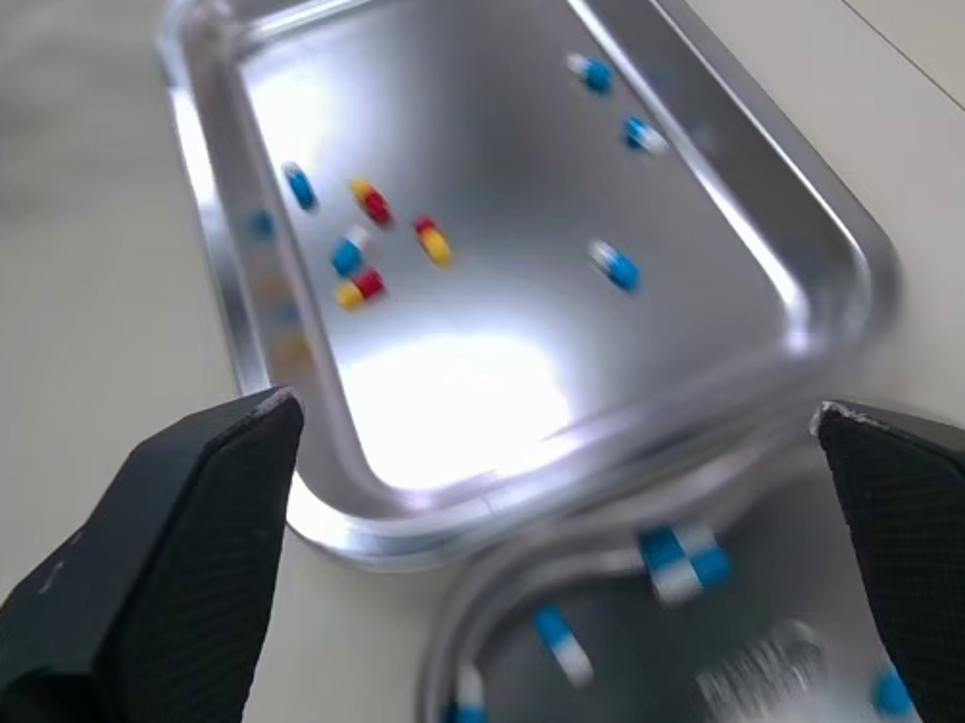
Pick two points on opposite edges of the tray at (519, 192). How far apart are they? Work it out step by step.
Real span ≈ 20.4 cm
Edge pixels: (223, 300), (767, 103)
Apparent span = sqrt((767 - 223)^2 + (300 - 103)^2) = 579 px
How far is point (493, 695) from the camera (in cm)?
19.9
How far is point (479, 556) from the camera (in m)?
0.216
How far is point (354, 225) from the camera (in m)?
0.293
